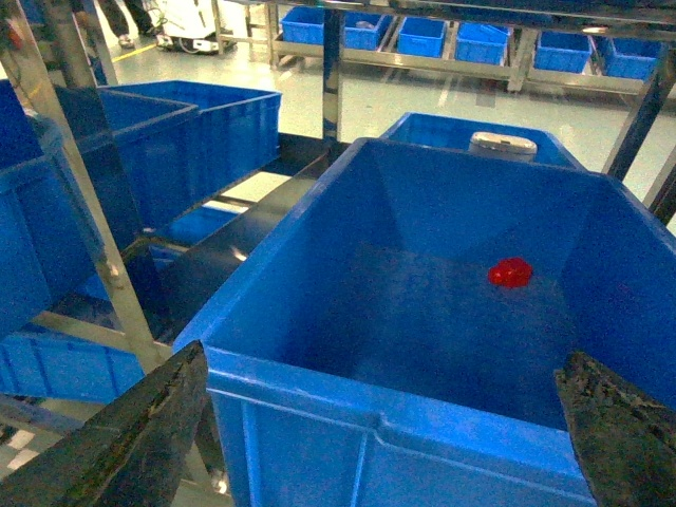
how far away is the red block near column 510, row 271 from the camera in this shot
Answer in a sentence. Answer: The image puts the red block near column 510, row 271 at a depth of 0.609 m.
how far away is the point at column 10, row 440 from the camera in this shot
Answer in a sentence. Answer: The image puts the point at column 10, row 440 at a depth of 1.025 m.
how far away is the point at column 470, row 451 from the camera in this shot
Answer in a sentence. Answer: The image puts the point at column 470, row 451 at a depth of 0.183 m.
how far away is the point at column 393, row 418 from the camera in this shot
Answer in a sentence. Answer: The image puts the point at column 393, row 418 at a depth of 0.193 m.
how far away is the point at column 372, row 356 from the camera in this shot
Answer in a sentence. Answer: The image puts the point at column 372, row 356 at a depth of 0.483 m.
